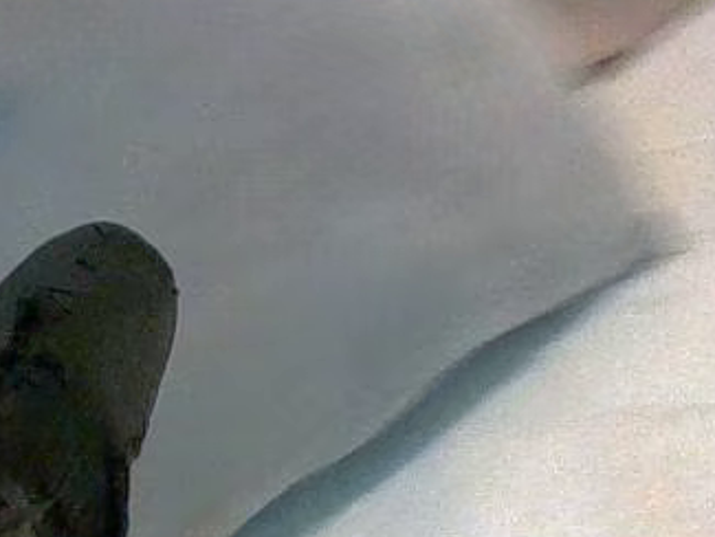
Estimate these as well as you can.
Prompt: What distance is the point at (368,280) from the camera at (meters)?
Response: About 0.307 m from the camera.

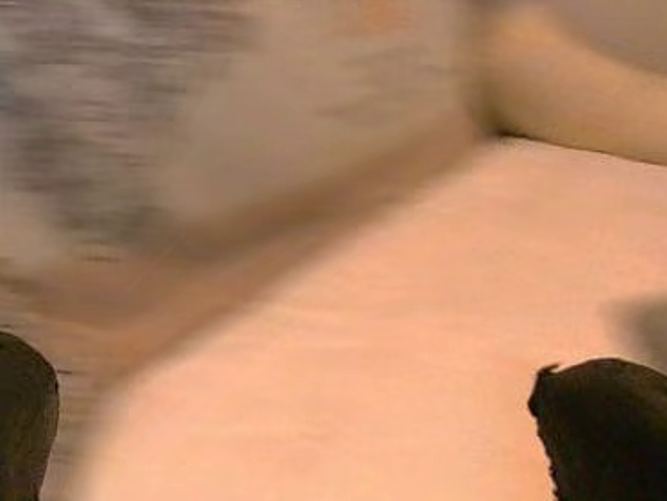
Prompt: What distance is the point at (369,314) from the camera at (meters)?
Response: About 0.628 m from the camera.

